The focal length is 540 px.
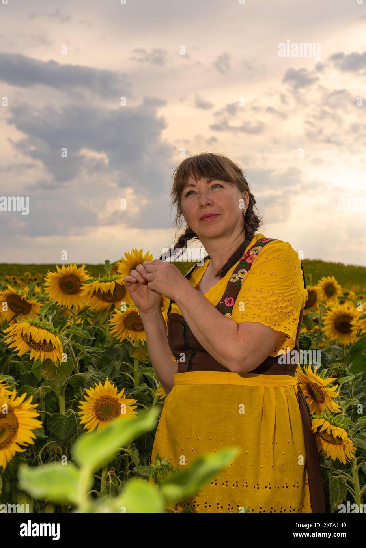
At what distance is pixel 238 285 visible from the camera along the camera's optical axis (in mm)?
2314

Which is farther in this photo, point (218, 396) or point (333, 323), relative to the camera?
point (333, 323)

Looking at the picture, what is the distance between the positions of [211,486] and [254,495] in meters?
0.17

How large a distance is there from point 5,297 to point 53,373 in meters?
1.10

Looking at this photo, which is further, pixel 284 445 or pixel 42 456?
pixel 42 456

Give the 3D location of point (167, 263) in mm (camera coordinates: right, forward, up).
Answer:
(-62, 2129, 41)

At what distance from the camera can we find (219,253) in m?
2.57

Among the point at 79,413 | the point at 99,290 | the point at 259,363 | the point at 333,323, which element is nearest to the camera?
the point at 259,363

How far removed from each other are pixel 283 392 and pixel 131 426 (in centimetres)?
211

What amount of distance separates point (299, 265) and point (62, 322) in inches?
65.7

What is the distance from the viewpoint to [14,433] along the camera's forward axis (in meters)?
1.27

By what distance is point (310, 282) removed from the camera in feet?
20.3

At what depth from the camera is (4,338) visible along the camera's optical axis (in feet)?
10.6

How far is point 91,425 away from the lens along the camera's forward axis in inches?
91.1

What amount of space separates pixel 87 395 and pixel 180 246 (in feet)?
3.04

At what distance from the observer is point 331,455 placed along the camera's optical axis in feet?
7.73

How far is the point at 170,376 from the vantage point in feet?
8.51

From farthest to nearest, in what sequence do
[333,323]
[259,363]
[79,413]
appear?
[333,323], [79,413], [259,363]

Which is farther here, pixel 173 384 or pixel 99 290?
pixel 99 290

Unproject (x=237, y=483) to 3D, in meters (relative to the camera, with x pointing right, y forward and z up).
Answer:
(0.21, 2.10, -0.82)

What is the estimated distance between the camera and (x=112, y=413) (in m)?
2.29

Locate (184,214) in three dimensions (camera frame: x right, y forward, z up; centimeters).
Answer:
(1, 262, 29)

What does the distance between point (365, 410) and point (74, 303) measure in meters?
1.90
